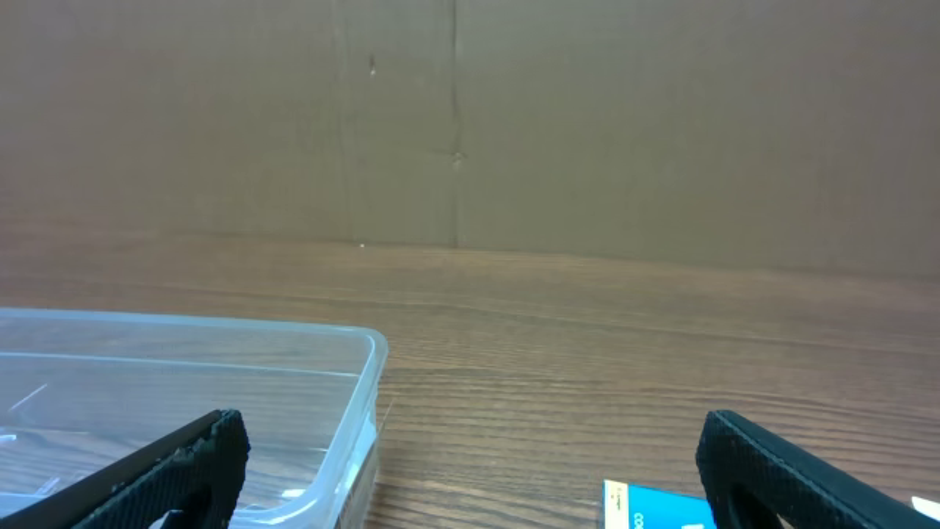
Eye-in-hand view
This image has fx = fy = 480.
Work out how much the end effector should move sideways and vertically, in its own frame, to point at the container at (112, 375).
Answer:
It's 24.3 cm to the left and 13.3 cm down.
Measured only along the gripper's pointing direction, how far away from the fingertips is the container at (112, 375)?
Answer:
That'd be 18.8 cm.
